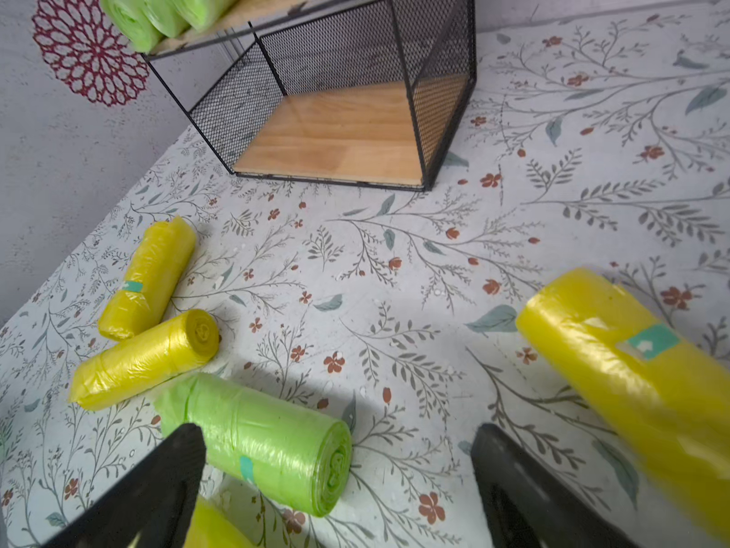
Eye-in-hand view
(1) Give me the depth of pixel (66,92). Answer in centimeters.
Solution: 49.4cm
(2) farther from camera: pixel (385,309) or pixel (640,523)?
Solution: pixel (385,309)
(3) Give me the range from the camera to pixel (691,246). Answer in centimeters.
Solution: 21.0cm
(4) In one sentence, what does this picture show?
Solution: It shows a gripper over a floral-patterned surface with yellow and green plastic rolls lying in front of a black mesh rack with wooden shelves.
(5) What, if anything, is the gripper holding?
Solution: Nothing
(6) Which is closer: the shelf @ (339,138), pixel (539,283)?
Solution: pixel (539,283)
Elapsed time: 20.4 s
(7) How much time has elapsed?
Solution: The elapsed time is 20.4 seconds.
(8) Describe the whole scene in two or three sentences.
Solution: Several yellow rolls and a green roll of thin, shiny plastic lie on a surface with a white floral pattern of leaves and small reddish flowers. Behind them stands a rack with black mesh sides and wooden shelves, with more green rolls on its upper shelf. Two dark gripper fingers reach in from the bottom edge, and a dark red lacy round decoration is at the upper left.
